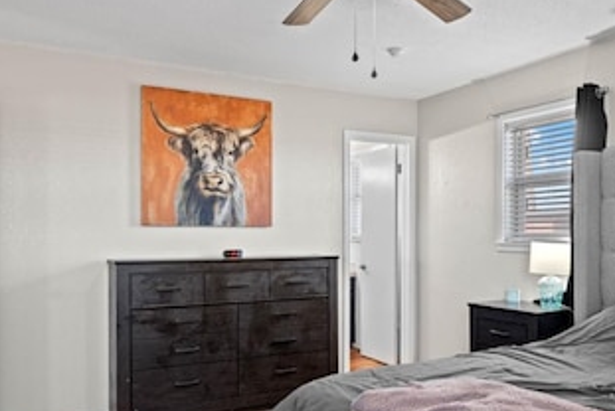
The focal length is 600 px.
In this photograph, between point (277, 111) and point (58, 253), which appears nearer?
point (58, 253)

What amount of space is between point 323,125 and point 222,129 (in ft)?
2.81

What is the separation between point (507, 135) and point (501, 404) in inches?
118

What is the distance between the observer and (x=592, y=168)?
10.7ft

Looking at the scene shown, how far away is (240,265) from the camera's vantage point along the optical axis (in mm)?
4023

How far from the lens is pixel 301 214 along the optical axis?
473 centimetres

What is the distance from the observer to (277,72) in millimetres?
4435

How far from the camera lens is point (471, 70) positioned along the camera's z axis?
4.28m

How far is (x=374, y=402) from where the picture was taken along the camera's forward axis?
70.0 inches

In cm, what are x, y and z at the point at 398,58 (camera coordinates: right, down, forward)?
(61, -96, 402)

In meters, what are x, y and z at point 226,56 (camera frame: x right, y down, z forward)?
(-0.52, -0.96, 4.08)

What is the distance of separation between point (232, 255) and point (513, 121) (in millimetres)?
2186

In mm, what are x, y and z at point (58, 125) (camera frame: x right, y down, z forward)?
(-1574, -494, 3993)

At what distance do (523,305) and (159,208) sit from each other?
2.50 metres

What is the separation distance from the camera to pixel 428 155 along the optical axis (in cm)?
511

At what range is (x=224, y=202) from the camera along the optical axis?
443 cm

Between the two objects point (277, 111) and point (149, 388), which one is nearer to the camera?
point (149, 388)

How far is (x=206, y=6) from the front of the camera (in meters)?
3.23

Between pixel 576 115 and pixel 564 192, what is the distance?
0.53m

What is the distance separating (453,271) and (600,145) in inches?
63.3
